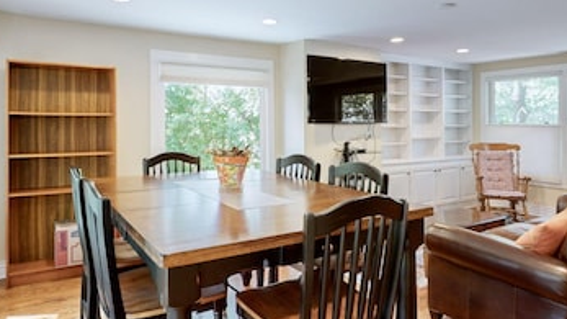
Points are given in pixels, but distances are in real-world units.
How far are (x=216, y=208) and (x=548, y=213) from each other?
228 inches

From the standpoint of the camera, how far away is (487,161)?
5.82 metres

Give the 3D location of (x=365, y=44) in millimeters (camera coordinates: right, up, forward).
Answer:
(1017, 1460, 5035)

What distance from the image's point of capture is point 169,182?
2717 millimetres

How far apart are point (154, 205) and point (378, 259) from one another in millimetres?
1074

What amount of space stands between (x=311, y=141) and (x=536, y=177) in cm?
374

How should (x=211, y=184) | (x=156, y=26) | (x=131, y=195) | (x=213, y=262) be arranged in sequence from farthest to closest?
(x=156, y=26), (x=211, y=184), (x=131, y=195), (x=213, y=262)

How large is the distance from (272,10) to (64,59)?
6.41 feet

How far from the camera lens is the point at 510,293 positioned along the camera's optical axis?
2.36 metres

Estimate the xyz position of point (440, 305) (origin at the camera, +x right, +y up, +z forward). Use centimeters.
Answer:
(101, -92, 278)

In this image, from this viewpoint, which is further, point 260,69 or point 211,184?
point 260,69

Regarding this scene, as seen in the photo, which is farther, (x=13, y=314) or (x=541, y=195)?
(x=541, y=195)

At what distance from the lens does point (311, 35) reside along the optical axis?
4360 mm

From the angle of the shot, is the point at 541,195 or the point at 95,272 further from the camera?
the point at 541,195

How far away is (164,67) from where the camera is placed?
412cm

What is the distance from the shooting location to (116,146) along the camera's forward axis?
373 cm

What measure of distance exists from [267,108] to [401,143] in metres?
2.31

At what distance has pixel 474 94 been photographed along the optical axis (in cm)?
691

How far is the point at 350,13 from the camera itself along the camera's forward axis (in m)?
3.52

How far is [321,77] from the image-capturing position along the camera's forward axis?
474cm

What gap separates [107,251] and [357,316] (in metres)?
0.96

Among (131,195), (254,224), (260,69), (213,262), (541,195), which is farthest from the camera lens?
(541,195)

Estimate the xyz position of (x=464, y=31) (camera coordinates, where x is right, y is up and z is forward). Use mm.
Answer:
(1907, 1365, 4267)
